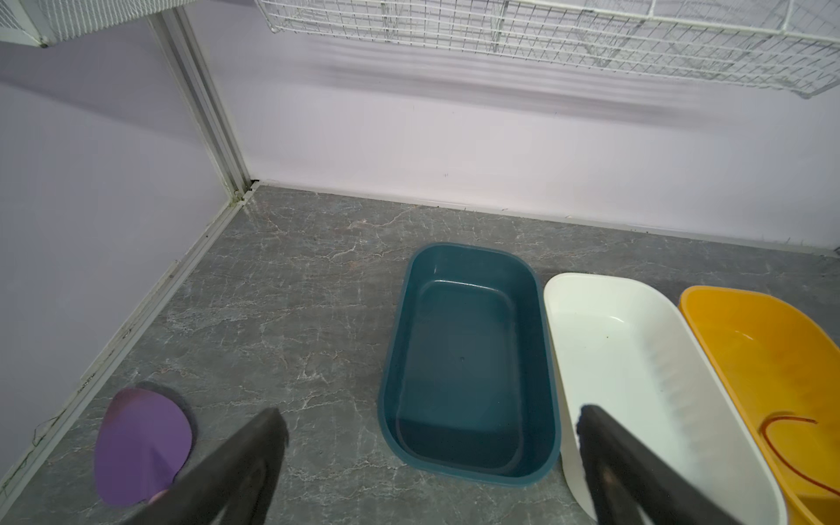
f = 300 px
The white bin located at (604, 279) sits 365 mm from the gripper's fingertips.
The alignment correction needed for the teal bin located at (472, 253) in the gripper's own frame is 68 mm right and 85 mm down.
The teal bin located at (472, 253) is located 316 mm from the end effector's fingertips.
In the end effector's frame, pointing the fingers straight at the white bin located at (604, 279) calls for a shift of 232 mm right and 104 mm down.
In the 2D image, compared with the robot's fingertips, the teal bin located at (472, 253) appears higher.
